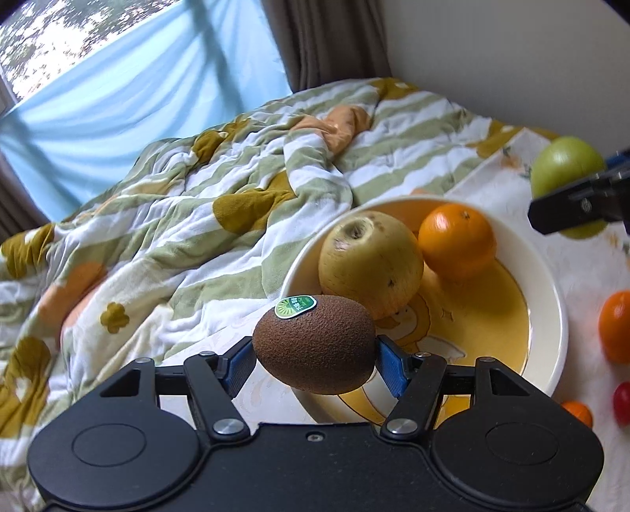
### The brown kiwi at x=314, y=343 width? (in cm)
Looks like 6cm.

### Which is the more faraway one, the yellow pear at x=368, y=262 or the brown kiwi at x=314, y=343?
It would be the yellow pear.

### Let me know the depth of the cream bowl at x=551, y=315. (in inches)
I'd say 6in.

